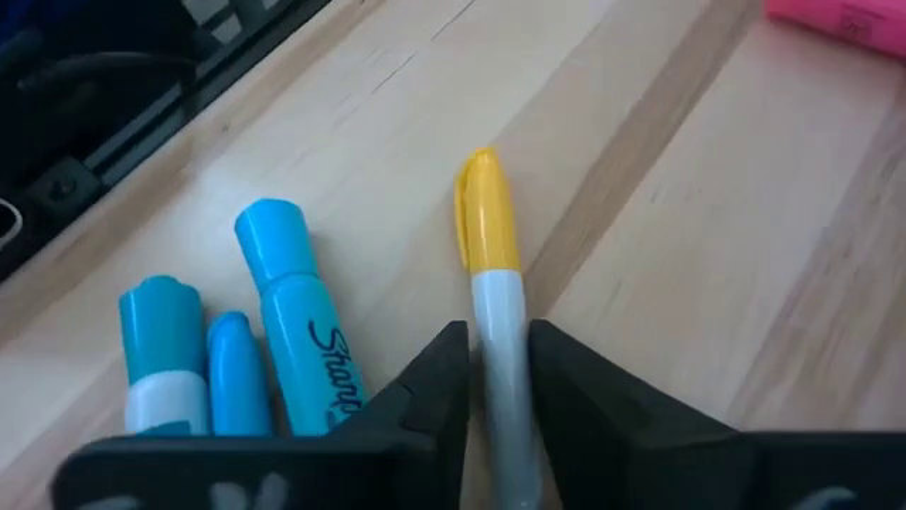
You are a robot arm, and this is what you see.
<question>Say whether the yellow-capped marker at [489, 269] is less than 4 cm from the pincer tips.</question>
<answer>Yes</answer>
